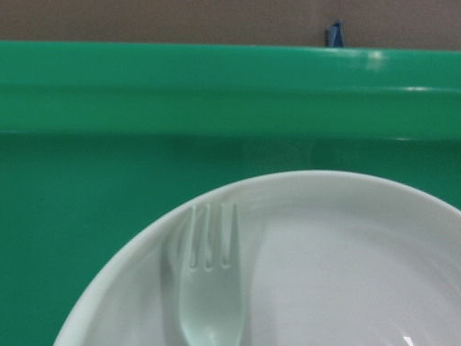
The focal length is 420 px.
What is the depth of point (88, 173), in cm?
15.7
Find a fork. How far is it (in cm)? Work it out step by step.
Location: (210, 301)
Edges: (178, 298), (242, 298)
Apparent span = 242 - 178 = 64 px
Real span ~ 2.3 cm
Depth = focal length * real span / apparent span = 420 * 2.3 / 64 = 15.1 cm
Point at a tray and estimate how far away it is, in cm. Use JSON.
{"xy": [35, 153], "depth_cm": 15.7}
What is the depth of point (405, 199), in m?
0.145
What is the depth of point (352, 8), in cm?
16.7
